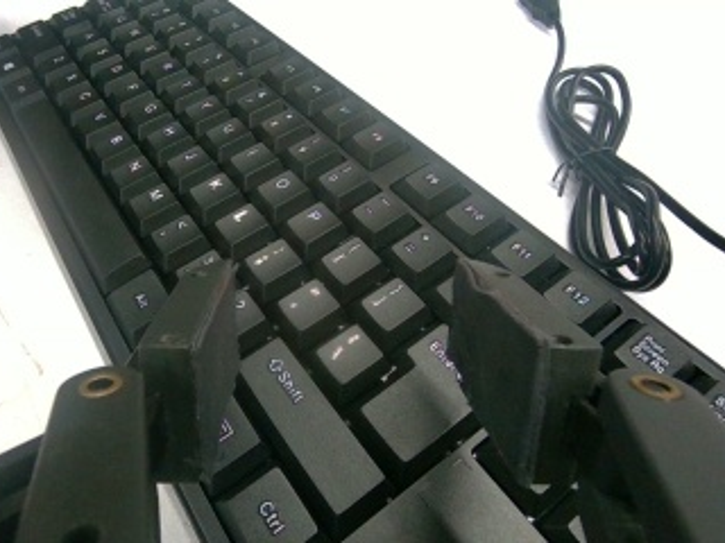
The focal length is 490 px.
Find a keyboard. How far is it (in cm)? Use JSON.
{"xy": [202, 152], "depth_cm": 18.1}
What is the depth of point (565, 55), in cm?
24.0
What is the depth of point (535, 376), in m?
0.070
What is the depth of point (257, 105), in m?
0.195
